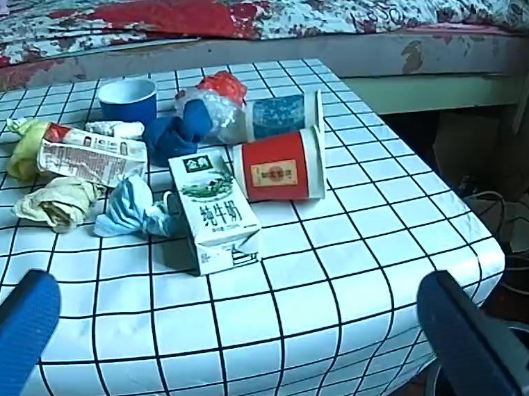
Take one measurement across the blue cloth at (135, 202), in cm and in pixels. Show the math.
Physical size ≈ 5.1 cm
Edge pixels: (135, 175), (135, 232)
Size in the image = 232 − 175 = 57 px
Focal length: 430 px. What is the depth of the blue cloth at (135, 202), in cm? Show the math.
Depth = focal length × physical size / size in the image = 430 × 5.1 / 57 = 38.5 cm
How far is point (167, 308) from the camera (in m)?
0.303
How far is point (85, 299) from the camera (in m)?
0.309
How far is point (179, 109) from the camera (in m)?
0.475
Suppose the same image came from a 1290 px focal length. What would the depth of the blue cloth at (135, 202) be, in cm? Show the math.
Depth = focal length × physical size / size in the image = 1290 × 5.1 / 57 = 115.4 cm
